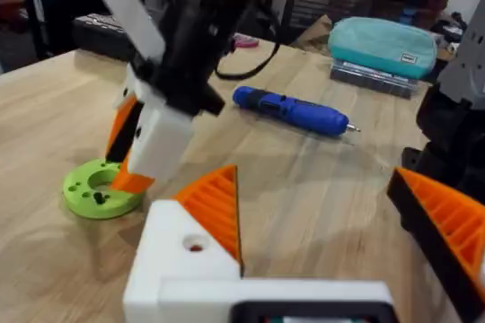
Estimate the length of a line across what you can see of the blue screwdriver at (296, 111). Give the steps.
Physical size ≈ 4.3 cm
Edge pixels: (292, 124), (300, 100)
Size in the image = √((300 - 292)² + (124 - 100)²) = 25 px
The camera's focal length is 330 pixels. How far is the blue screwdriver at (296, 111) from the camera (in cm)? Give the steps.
Depth = focal length · physical size / size in the image = 330 · 4.3 / 25 = 56.8 cm
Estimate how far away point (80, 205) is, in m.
0.34
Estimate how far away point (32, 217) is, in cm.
34.7
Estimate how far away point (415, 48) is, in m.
0.74
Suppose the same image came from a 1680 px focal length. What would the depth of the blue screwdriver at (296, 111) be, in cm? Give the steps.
Depth = focal length · physical size / size in the image = 1680 · 4.3 / 25 = 289.0 cm
